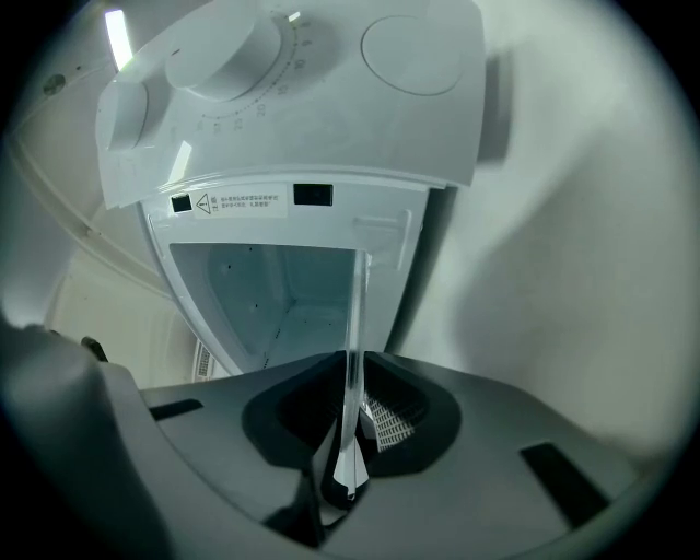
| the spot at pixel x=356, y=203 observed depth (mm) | 83 |
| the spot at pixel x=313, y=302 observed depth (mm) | 454 |
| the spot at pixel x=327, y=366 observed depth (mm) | 84 |
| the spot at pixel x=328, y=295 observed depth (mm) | 450 |
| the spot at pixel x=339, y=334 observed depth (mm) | 384 |
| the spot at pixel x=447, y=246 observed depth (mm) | 94 |
